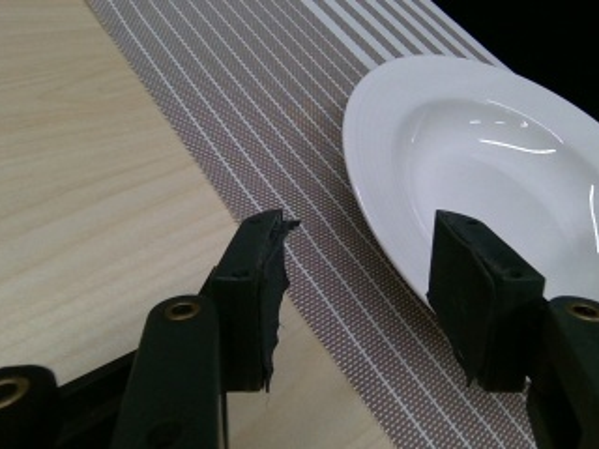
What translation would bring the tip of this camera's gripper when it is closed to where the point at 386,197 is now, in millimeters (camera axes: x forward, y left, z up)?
(65, -22, 20)

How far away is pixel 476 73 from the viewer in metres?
0.26

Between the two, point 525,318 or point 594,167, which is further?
point 594,167

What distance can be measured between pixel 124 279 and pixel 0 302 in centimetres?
3.9

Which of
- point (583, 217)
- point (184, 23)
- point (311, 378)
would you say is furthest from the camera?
point (184, 23)

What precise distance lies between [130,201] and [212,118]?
0.221ft

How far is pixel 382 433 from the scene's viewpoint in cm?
15.1

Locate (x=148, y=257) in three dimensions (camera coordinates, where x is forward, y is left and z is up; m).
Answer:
(0.169, 0.061, -0.013)

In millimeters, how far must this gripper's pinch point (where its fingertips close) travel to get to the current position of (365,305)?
74

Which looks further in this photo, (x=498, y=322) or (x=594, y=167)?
(x=594, y=167)

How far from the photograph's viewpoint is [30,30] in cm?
22.6

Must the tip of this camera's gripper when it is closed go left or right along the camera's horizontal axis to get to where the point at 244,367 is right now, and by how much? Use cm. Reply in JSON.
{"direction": "left", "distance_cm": 2.7}

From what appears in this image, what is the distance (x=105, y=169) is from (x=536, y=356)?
18.2cm

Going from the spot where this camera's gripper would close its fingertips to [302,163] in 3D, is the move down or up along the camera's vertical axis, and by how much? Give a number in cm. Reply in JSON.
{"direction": "up", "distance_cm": 4.0}

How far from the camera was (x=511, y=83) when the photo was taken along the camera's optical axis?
10.38 inches

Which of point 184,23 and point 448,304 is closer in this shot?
point 448,304

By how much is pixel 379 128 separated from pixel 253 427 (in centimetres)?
14.6

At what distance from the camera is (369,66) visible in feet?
0.96

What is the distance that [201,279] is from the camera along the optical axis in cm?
16.9

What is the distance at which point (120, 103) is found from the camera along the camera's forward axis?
0.21 m

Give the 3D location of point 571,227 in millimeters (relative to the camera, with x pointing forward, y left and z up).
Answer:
(238, -168, -2)

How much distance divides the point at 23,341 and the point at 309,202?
0.13m

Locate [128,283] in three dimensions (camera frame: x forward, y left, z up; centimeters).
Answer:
(16.1, 6.6, -2.3)

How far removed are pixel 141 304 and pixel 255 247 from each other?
0.09 meters

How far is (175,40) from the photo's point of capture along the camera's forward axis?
252 millimetres

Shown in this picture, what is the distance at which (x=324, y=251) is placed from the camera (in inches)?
7.51

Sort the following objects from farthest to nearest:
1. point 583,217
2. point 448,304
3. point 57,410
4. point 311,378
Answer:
point 583,217
point 311,378
point 448,304
point 57,410
